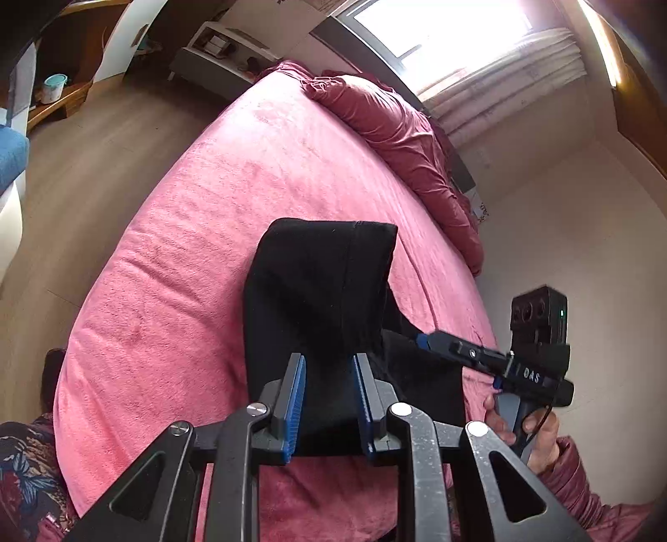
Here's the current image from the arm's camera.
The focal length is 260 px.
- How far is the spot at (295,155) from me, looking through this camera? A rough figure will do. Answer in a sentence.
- The distance between the lens and the spot at (295,155) is 43 cm.
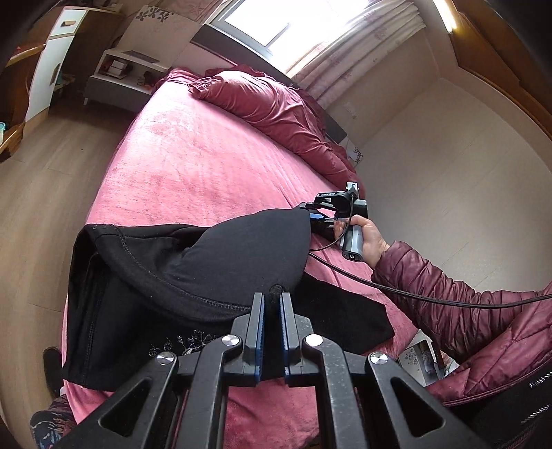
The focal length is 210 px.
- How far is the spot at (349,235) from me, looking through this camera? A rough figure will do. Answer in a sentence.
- The distance between the lens and the spot at (349,235) is 39 cm.
